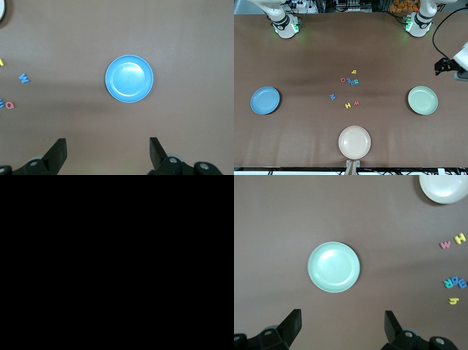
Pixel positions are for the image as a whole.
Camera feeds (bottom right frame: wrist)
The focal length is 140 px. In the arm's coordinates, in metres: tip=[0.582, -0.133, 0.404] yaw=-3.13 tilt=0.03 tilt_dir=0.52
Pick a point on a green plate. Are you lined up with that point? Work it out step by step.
Green plate: at (333, 266)
Where the gripper would land: (352, 269)
Error right in the picture ≈ -0.074 m
Error up in the picture ≈ 0.012 m
Picture right, in the arm's axes = (cos(yaw), sin(yaw)) = (cos(-3.13), sin(-3.13)) = (-1.000, -0.012)
Picture up, in the arm's axes = (-sin(yaw), cos(yaw)) = (0.012, -1.000)
Move = error right * picture right + error up * picture up = -0.074 * (-1.000, -0.012) + 0.012 * (0.012, -1.000) = (0.074, -0.011) m
Goal = tip + move = (0.582, -0.133) + (0.074, -0.011) = (0.656, -0.144) m
Distance to move = sqrt(0.074^2 + (-0.011)^2) = 0.075 m
Lined up (within 0.02 m)? 0.075 >= 0.02, so no
